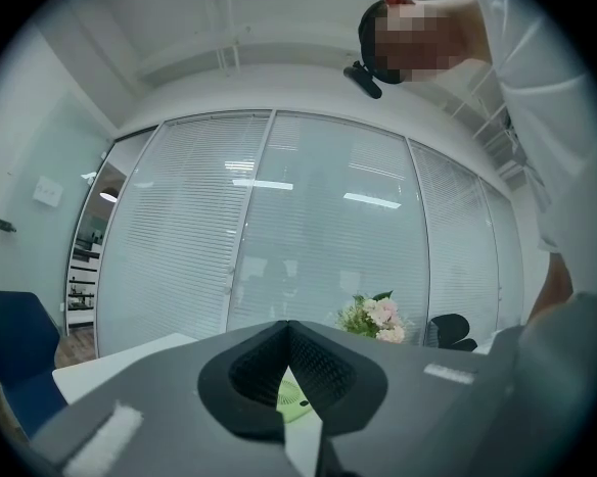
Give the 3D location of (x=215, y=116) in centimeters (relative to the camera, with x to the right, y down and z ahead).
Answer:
(-65.9, -99.6, 97.0)

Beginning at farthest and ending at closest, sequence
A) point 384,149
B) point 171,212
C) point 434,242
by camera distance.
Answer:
point 384,149 → point 434,242 → point 171,212

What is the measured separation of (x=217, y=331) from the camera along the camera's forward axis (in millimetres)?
589

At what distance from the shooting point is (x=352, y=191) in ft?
2.727

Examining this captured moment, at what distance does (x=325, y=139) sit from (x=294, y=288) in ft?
3.113

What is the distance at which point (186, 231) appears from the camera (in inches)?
28.07

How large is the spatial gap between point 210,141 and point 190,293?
0.997 meters

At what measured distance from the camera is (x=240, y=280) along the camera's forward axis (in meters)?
0.667

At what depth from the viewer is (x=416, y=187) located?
89.0 cm

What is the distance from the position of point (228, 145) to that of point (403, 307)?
142.4cm

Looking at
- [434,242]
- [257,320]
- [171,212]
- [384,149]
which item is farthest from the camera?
[384,149]

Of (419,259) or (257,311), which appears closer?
(257,311)

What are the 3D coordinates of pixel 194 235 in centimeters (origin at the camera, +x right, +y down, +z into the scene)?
(-54.0, -2.0, 71.0)

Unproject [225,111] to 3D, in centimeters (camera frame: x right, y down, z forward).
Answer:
(-56.6, -101.7, 95.8)

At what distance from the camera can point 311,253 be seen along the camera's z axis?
72.3 centimetres

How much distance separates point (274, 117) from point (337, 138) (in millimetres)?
481

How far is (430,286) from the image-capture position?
714mm

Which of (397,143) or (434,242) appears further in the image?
(397,143)

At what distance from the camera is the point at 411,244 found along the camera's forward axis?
77.5 centimetres

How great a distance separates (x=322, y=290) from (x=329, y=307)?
8.8cm

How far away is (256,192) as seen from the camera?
0.790 meters

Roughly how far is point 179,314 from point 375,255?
1.039 m
